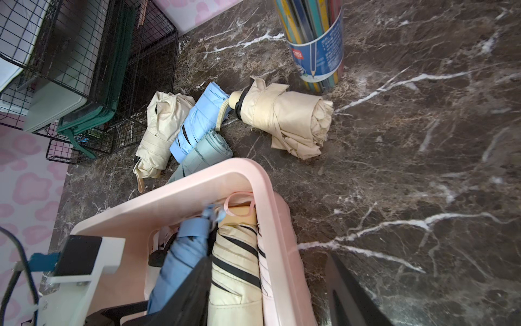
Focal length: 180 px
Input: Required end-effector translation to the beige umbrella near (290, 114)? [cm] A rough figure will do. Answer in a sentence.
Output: In the tool frame, the beige umbrella near (290, 114) is offset from the fingertips by 4 cm right, 3 cm up and 18 cm forward.
